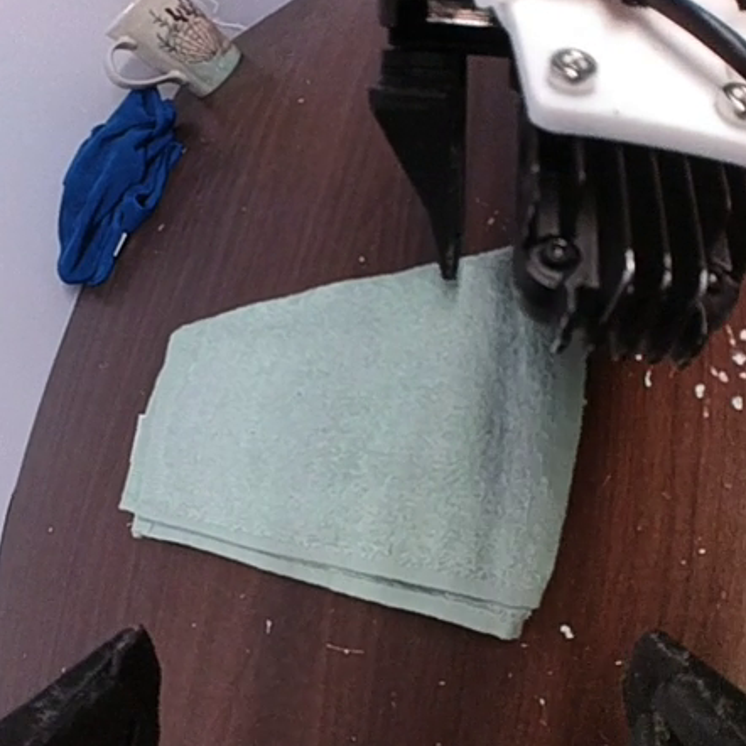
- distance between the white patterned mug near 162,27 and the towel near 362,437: 521 mm
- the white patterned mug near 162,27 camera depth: 485 mm
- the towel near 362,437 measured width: 128 mm
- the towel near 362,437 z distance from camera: 218 mm
